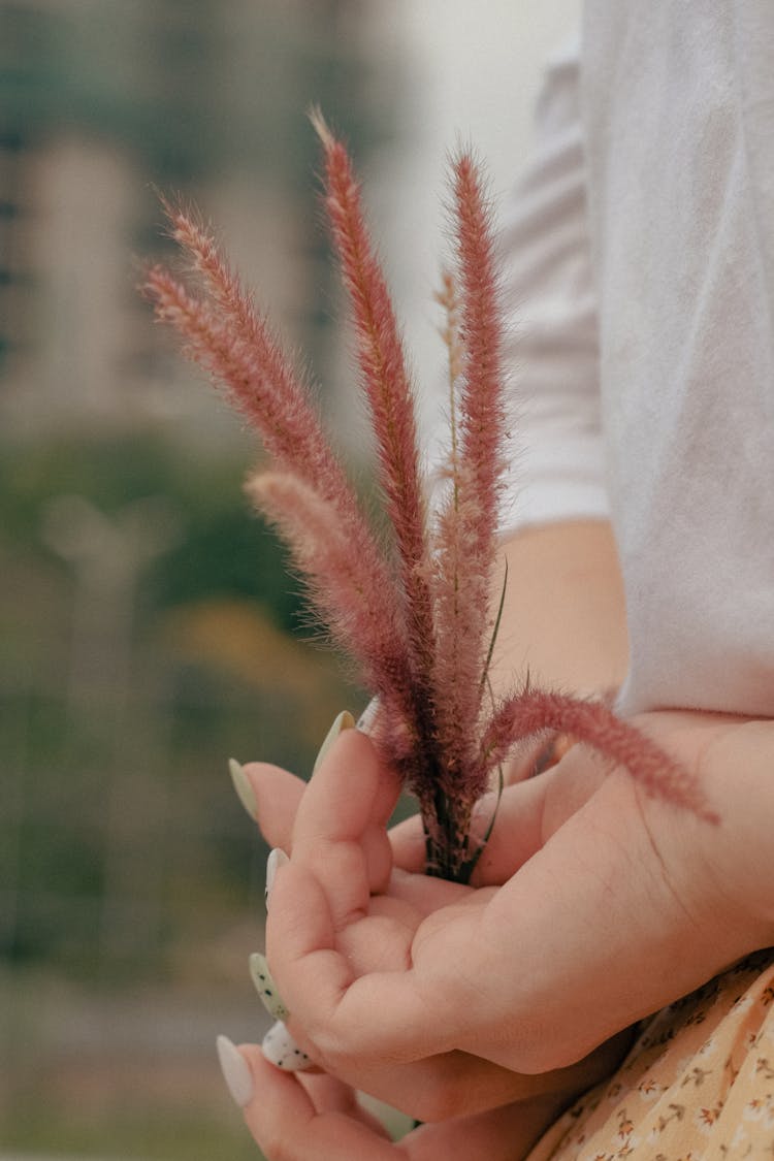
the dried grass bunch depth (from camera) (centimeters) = 50
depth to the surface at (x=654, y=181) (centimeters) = 53
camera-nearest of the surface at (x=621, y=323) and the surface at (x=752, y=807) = surface at (x=752, y=807)
